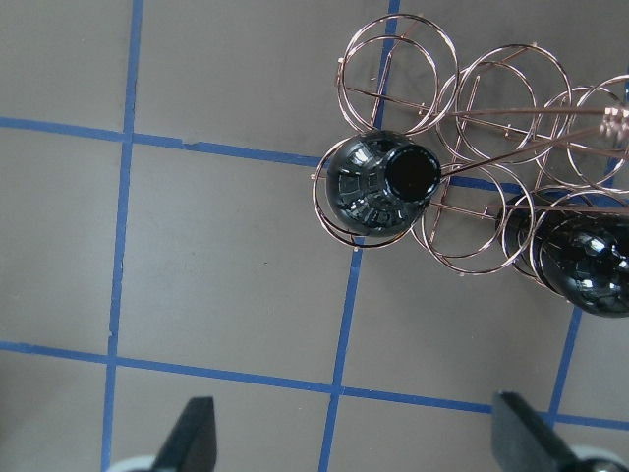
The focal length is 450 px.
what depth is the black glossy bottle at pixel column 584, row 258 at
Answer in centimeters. Estimated at 30.8 cm.
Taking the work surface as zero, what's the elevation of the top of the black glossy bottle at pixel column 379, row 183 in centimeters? It reaches 25.5 cm.
